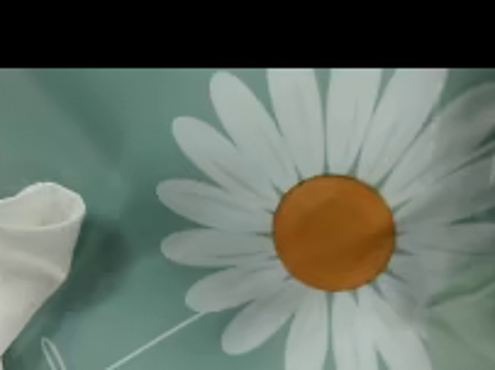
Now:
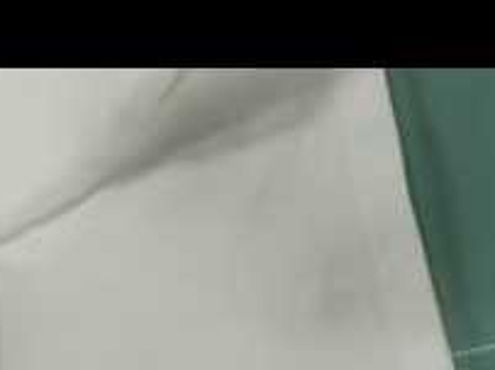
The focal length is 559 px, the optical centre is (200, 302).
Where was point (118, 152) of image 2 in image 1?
out of view
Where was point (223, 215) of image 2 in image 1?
out of view
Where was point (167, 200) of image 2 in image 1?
out of view
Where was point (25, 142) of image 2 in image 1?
out of view
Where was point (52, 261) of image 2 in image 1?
out of view
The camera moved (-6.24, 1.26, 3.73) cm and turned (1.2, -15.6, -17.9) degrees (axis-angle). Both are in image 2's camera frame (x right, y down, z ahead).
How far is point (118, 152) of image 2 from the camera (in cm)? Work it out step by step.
In image 1: out of view, so can't triangulate
Depth ≈ 31.1 cm
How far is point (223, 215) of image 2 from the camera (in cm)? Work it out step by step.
In image 1: out of view, so can't triangulate
Depth ≈ 26.8 cm
